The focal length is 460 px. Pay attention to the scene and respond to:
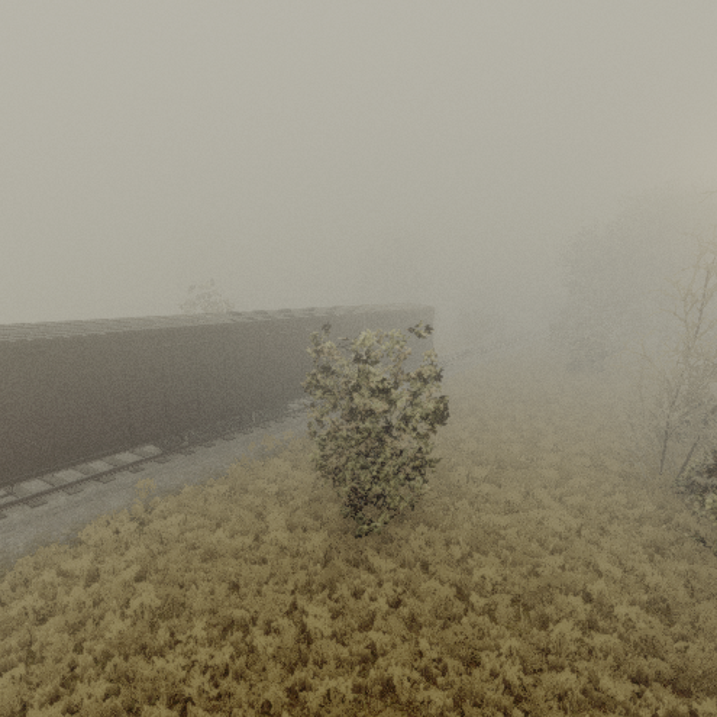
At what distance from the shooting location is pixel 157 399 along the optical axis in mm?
14743

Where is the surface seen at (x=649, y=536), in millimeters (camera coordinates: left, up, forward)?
(-7595, -4721, 12500)

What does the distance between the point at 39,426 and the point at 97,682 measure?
7150 mm

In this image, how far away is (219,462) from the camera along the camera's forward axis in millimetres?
16445

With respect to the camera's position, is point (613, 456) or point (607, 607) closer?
point (607, 607)

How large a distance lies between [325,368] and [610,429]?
16042 millimetres

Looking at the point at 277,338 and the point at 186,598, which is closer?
the point at 186,598

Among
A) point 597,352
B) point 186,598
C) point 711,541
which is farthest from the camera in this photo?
point 597,352

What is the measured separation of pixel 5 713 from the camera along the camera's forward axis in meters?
6.53

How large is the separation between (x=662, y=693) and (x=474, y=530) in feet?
17.9

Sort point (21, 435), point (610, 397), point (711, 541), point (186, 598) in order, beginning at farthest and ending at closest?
point (610, 397), point (711, 541), point (21, 435), point (186, 598)

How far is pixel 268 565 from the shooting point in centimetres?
1058

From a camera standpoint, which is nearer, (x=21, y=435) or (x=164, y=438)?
(x=21, y=435)

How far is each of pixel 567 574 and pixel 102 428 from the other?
1286 centimetres

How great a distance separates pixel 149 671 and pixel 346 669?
3386 mm

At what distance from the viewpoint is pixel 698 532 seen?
13.6 meters

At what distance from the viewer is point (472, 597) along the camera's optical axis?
9.75 metres

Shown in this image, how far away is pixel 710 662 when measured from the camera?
821 cm

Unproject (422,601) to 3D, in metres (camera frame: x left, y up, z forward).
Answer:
(-1.33, -5.18, 9.65)

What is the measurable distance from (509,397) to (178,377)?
20360 mm
